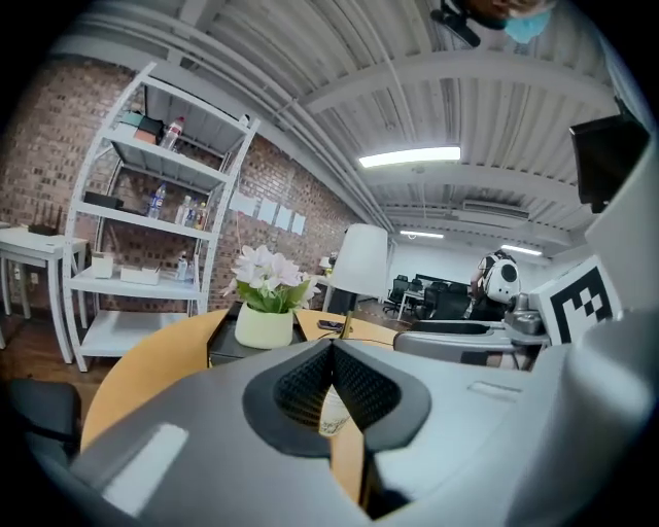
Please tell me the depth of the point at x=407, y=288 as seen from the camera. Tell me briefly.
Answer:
429 centimetres or so.
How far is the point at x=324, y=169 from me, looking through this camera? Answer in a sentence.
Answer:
That's 247 centimetres.
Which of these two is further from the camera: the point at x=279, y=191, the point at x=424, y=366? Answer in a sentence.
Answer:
That's the point at x=279, y=191.
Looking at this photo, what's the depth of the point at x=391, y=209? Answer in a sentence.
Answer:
The depth is 374 centimetres.
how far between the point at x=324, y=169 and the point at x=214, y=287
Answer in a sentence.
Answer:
It comes to 246 centimetres.
